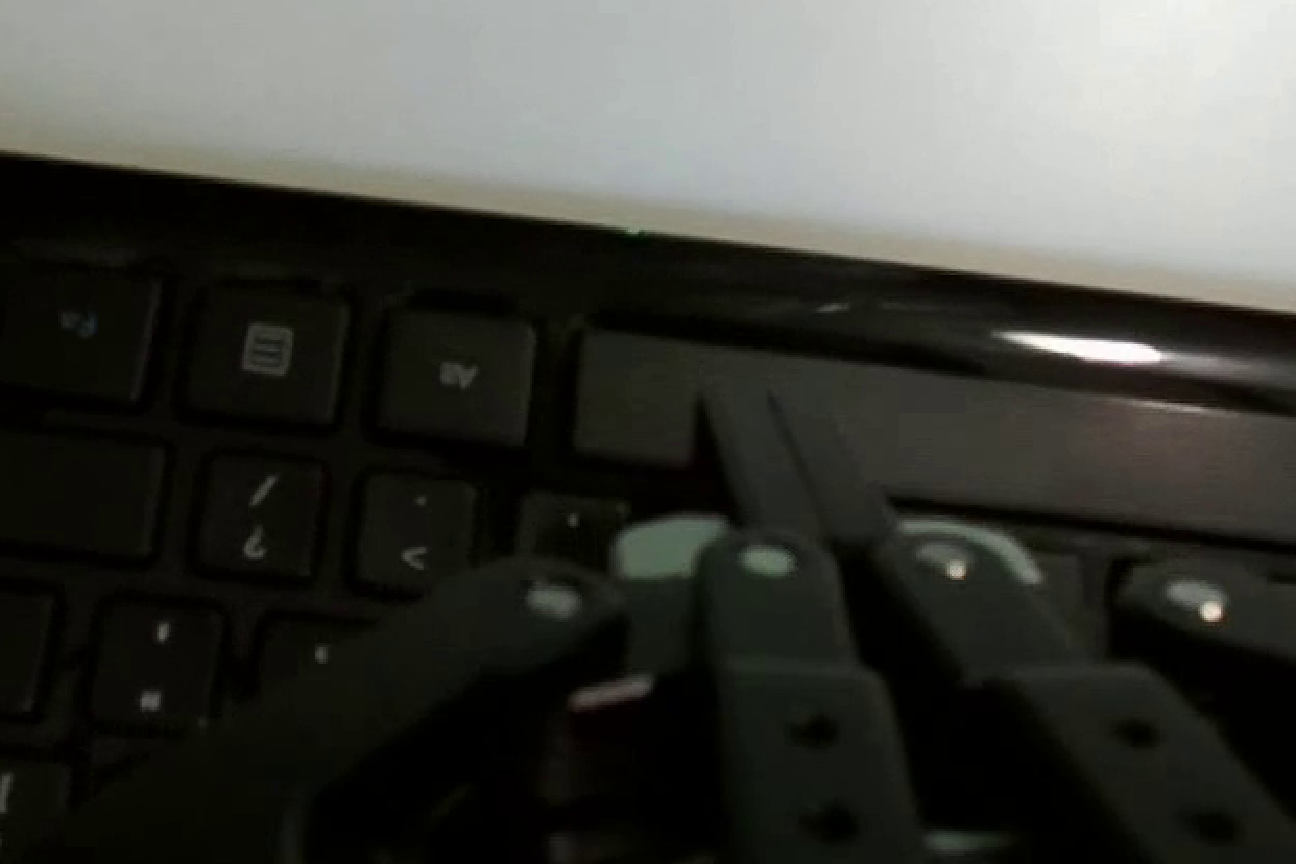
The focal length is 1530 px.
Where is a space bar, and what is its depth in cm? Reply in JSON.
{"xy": [1119, 462], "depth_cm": 19.3}
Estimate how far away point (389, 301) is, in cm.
19.7
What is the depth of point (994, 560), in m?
0.128
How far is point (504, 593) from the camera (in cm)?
12.0
